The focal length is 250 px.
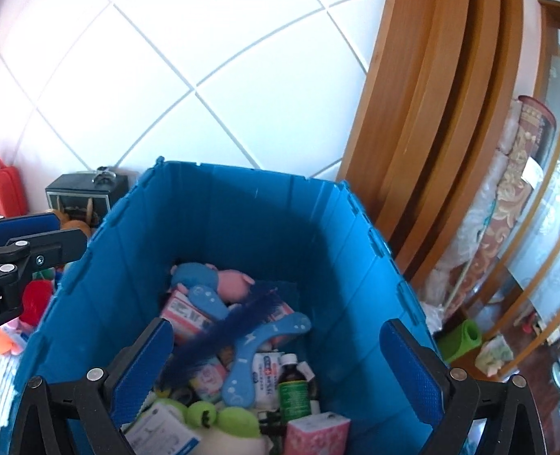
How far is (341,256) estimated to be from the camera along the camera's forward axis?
44.0 centimetres

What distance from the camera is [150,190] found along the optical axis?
0.390 meters

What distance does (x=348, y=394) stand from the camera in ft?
0.987

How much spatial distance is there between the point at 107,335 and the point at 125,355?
0.795 ft

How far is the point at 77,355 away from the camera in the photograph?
16.5 cm

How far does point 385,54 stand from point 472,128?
32.9 cm

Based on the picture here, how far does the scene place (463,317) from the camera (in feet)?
3.019

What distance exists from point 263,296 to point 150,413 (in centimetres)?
32.4

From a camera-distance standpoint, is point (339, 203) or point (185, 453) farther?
point (339, 203)

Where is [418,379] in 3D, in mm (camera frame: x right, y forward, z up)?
(50, 67, -53)

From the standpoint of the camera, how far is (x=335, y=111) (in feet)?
2.078

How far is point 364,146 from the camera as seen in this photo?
587 mm

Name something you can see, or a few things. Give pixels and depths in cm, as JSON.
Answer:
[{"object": "pink-and-blue plush", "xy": [217, 280], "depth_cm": 51.6}, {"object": "light blue boomerang", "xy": [242, 369], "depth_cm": 35.7}]

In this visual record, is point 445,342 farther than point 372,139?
Yes

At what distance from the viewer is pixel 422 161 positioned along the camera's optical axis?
0.576m

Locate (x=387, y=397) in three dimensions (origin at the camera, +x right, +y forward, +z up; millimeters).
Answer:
(129, 228, -199)

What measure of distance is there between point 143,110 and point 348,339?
0.726 m

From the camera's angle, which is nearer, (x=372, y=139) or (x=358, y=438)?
(x=358, y=438)
